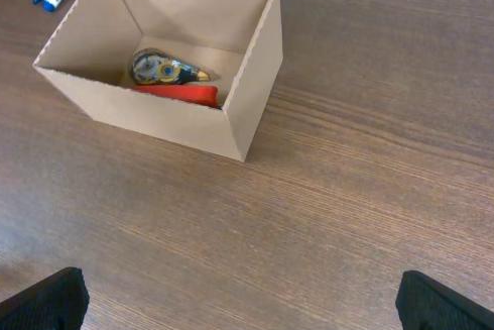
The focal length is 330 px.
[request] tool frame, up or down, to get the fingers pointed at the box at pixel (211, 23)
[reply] up
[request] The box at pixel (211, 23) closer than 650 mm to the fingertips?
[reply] yes
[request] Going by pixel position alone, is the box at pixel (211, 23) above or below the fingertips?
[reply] above
